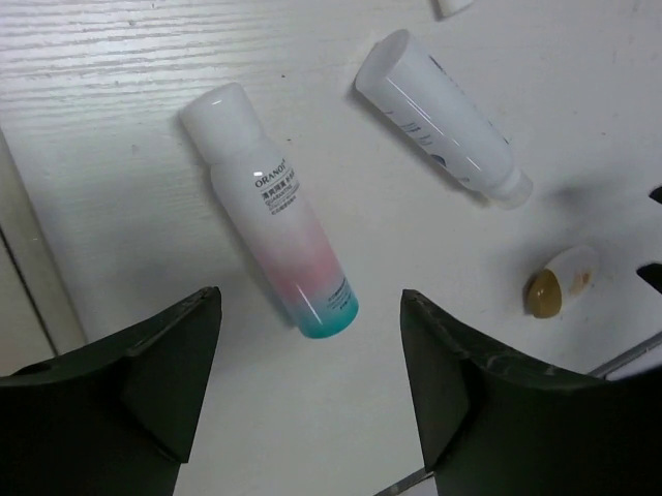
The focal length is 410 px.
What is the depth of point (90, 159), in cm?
21.2
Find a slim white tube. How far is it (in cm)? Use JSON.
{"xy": [253, 180], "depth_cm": 21.3}
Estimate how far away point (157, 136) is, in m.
0.223
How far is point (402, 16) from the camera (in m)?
0.267
